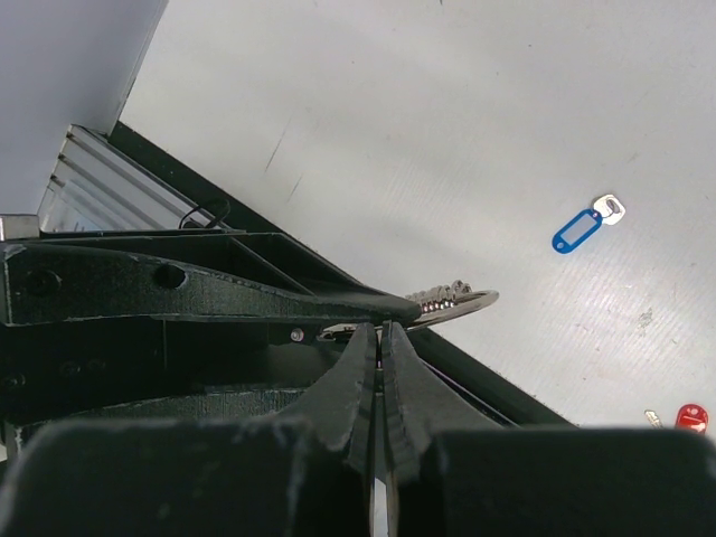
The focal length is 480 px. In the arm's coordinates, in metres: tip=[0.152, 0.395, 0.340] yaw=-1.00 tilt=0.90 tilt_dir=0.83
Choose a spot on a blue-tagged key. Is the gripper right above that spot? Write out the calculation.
Blue-tagged key: pixel (608, 212)
Going straight down, the gripper lands at: (487, 283)
Gap right in the picture: about 0.103 m
Gap up in the picture: about 0.063 m
Picture right, in the arm's axes = (cos(yaw), sin(yaw)) = (cos(-1.00), sin(-1.00)) = (0.540, -0.841)
Picture up, in the arm's axes = (-sin(yaw), cos(yaw)) = (0.841, 0.540)
Move = gap right * picture right + gap up * picture up = 0.103 * (0.540, -0.841) + 0.063 * (0.841, 0.540) = (0.109, -0.053) m
Target = tip + move = (0.152, 0.395) + (0.109, -0.053) = (0.261, 0.342) m
Length of the move = sqrt(0.109^2 + (-0.053)^2) = 0.121 m
Lined up (within 0.02 m)? 0.121 >= 0.02, so no
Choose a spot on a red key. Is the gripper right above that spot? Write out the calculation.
Red key: pixel (694, 416)
Going straight down, the gripper lands at: (487, 283)
Gap right in the picture: about 0.174 m
Gap up in the picture: about -0.113 m
Picture right, in the arm's axes = (cos(yaw), sin(yaw)) = (cos(-1.00), sin(-1.00)) = (0.540, -0.841)
Picture up, in the arm's axes = (-sin(yaw), cos(yaw)) = (0.841, 0.540)
Move = gap right * picture right + gap up * picture up = 0.174 * (0.540, -0.841) + (-0.113) * (0.841, 0.540) = (-0.001, -0.207) m
Target = tip + move = (0.152, 0.395) + (-0.001, -0.207) = (0.151, 0.188) m
Length of the move = sqrt((-0.001)^2 + (-0.207)^2) = 0.207 m
Lined up (within 0.02 m)? 0.207 >= 0.02, so no
